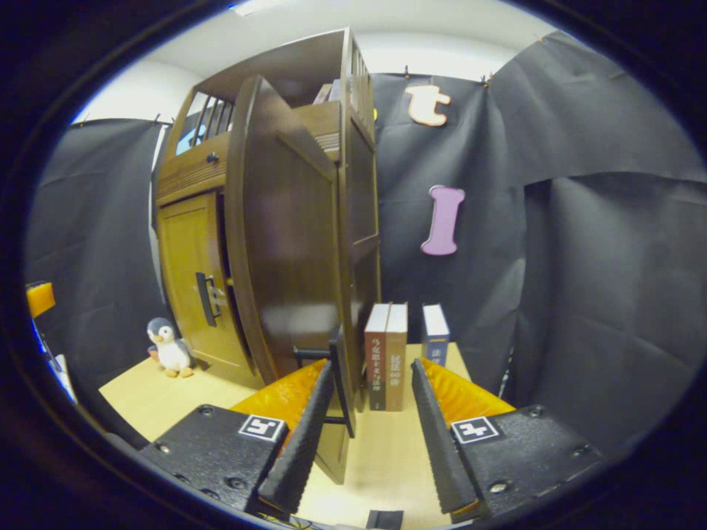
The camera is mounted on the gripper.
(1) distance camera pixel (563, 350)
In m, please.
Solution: 0.444
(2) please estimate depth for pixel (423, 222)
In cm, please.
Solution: 86.6
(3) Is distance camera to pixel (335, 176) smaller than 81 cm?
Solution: yes
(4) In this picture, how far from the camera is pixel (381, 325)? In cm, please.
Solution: 45.2
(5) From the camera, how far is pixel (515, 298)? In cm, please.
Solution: 83.0
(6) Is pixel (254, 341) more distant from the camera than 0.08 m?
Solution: yes
